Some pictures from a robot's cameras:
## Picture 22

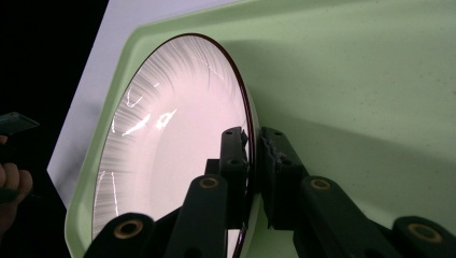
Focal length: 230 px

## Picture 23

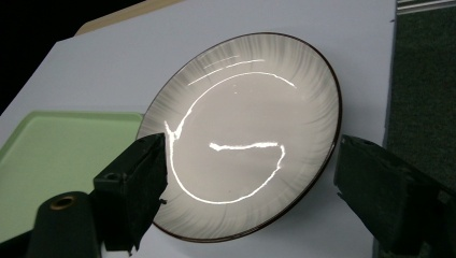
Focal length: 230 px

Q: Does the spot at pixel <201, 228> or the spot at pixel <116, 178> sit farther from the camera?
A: the spot at pixel <201, 228>
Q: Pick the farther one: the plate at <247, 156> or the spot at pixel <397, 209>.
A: the plate at <247, 156>
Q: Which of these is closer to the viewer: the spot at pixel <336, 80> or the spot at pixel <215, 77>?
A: the spot at pixel <336, 80>
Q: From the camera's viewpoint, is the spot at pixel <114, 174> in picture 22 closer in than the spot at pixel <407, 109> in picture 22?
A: no
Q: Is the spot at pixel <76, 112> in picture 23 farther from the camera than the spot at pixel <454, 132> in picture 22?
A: yes
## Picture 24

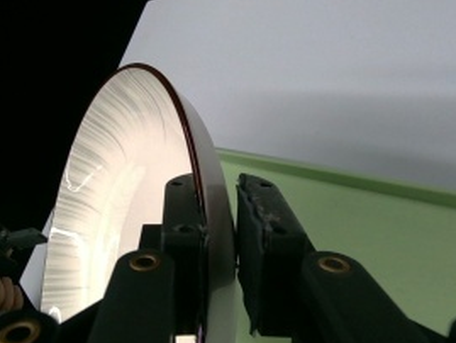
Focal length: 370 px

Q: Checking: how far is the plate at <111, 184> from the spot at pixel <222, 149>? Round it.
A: roughly 16cm
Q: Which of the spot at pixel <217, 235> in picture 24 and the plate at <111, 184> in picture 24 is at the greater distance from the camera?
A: the plate at <111, 184> in picture 24
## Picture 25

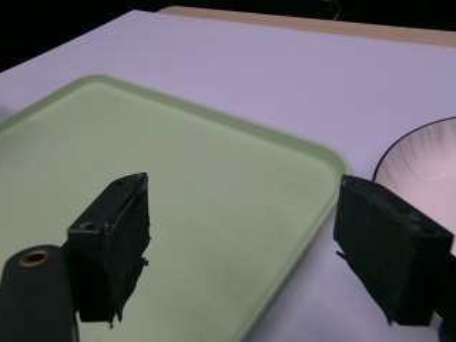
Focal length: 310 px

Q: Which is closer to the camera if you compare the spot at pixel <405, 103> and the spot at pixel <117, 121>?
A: the spot at pixel <405, 103>
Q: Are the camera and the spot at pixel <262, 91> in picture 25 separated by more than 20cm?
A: yes
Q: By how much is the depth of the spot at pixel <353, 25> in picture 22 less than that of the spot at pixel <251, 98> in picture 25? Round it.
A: 22cm
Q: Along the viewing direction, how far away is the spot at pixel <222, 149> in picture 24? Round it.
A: roughly 34cm
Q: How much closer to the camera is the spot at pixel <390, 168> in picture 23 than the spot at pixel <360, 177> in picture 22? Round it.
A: 3cm
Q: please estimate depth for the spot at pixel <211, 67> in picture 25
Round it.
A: roughly 40cm
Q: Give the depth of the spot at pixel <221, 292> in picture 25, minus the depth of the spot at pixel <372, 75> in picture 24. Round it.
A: -9cm
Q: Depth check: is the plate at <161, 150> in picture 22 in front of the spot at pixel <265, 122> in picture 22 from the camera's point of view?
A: no
